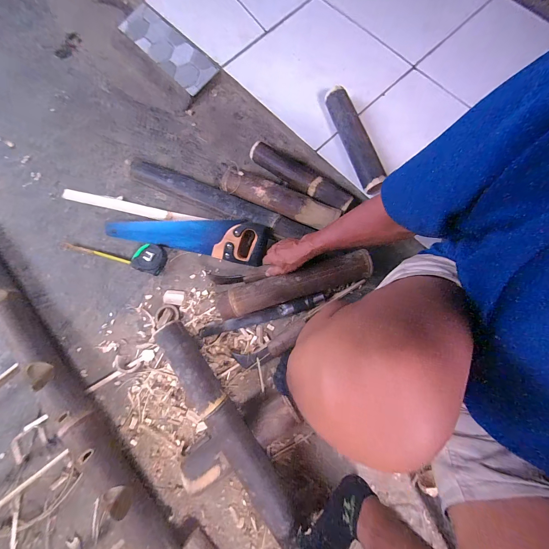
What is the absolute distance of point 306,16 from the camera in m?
0.798

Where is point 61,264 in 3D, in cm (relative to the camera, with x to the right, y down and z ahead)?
(-59.9, -2.9, 74.1)

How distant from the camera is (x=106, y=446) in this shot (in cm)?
60.3

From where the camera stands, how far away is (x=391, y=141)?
804mm

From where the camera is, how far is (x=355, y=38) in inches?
31.68

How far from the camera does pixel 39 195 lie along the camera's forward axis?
778mm

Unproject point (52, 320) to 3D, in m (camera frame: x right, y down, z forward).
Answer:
(-0.594, 0.124, 0.705)

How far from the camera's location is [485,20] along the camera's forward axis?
0.809 metres

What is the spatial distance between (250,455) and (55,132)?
3.479ft

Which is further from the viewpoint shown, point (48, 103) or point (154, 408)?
point (48, 103)

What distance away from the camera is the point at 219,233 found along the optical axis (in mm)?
682

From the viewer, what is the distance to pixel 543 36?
0.772 meters

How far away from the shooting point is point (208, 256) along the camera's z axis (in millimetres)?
719

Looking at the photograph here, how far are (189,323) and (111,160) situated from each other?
554mm

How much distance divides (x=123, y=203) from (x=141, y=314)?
32.5 centimetres

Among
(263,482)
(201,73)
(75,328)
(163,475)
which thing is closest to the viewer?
(263,482)

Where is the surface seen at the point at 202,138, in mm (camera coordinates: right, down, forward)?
(-219, -412, 799)

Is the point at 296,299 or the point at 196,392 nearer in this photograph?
the point at 196,392

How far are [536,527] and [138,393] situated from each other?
0.723 m

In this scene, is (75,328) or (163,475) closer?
(163,475)

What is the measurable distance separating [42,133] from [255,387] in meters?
0.996

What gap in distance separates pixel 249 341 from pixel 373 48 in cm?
94.8

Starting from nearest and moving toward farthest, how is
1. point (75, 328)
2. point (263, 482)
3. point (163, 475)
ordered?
1. point (263, 482)
2. point (163, 475)
3. point (75, 328)
